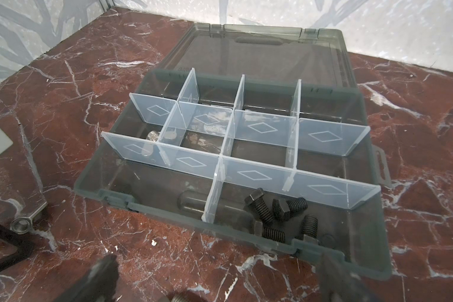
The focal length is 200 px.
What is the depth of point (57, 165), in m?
0.293
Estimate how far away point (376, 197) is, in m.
0.180
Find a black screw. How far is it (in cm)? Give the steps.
Position in the image: (255, 201)
Endpoints: (251, 193), (272, 217)
Apparent span = √((272 − 251)² + (217 − 193)²) = 32 px
True span ≈ 3.3 cm
Distance = focal length × true span ÷ apparent span = 200 × 3.3 ÷ 32 = 20.6 cm
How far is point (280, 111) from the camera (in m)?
0.302
